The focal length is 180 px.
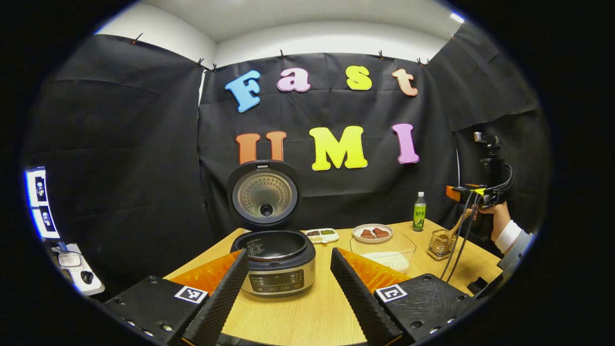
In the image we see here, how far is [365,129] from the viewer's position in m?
0.982

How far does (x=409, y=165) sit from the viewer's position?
0.941 metres

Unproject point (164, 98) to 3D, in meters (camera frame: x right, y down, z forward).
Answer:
(-0.804, -0.498, 0.659)

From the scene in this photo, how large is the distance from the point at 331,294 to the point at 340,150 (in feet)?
2.708

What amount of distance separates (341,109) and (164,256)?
140.1cm

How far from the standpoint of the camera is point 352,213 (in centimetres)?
97.3

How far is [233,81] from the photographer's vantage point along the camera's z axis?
983 mm

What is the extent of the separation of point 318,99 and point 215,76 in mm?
798

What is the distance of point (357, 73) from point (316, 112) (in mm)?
455

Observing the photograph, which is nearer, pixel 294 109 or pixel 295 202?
pixel 295 202

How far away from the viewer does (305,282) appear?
335 millimetres

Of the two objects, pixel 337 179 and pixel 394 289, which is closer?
pixel 394 289

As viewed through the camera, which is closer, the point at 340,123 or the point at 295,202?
the point at 295,202

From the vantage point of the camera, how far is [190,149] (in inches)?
35.05

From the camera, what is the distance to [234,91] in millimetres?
983

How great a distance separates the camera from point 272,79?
988 millimetres

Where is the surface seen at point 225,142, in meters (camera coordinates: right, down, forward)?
(-0.504, -0.218, 0.977)
